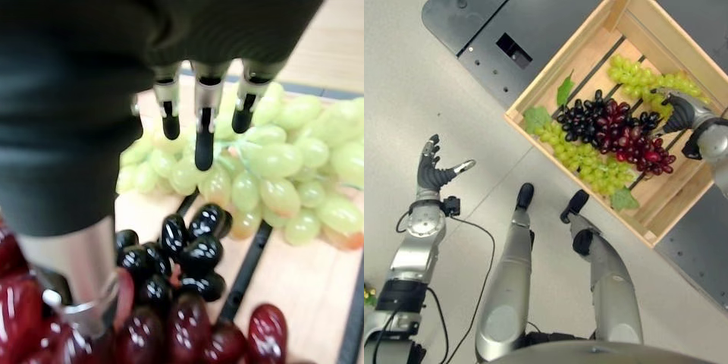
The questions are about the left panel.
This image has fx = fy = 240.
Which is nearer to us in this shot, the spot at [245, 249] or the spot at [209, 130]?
spot at [209, 130]

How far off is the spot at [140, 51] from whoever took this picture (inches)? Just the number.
2.1

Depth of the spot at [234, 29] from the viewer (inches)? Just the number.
2.6

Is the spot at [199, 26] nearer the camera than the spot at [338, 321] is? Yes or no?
Yes.

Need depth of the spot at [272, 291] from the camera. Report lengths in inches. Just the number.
6.6

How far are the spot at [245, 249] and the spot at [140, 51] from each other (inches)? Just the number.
6.5

